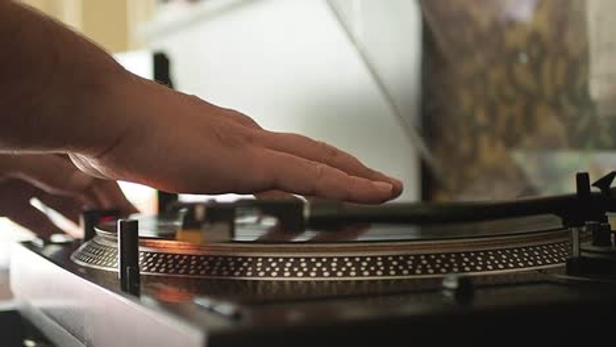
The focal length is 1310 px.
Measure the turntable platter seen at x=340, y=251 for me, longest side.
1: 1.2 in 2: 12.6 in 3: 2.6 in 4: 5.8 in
2
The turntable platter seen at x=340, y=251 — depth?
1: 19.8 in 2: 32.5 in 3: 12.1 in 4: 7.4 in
2
